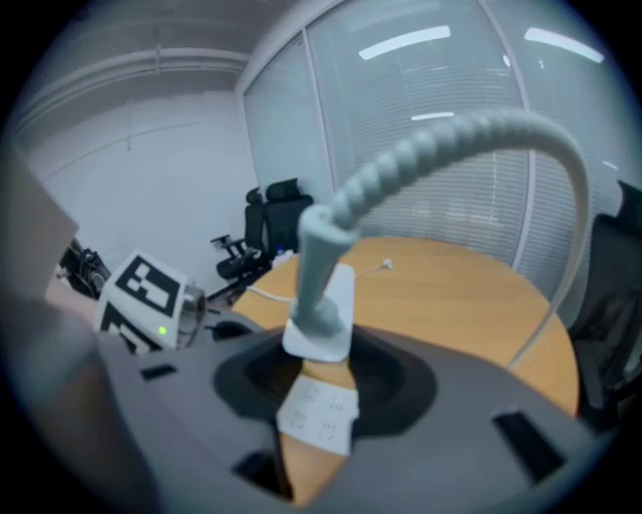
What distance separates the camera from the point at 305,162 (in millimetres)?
1052

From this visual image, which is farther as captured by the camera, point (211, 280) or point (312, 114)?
point (211, 280)

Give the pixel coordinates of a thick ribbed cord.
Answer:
[442, 146]

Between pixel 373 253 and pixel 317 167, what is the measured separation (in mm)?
771

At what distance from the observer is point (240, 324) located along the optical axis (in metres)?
0.159

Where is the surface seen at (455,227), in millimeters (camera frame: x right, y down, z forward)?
(629, -124, 585)

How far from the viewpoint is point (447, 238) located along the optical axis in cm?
62.9

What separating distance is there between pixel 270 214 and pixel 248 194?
1.950ft

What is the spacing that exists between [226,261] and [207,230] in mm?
428

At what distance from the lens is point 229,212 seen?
1.591 m

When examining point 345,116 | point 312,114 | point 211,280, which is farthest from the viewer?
point 211,280

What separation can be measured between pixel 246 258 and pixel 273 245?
0.265 metres

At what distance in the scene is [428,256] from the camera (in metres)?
0.540

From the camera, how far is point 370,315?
0.330 meters

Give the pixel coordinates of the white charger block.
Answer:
(343,291)

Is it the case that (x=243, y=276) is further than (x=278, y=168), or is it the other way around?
(x=243, y=276)

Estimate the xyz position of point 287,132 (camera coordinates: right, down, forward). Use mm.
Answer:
(-306, -993, 1023)

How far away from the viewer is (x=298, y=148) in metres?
1.028

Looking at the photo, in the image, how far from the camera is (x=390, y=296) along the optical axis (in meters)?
0.378
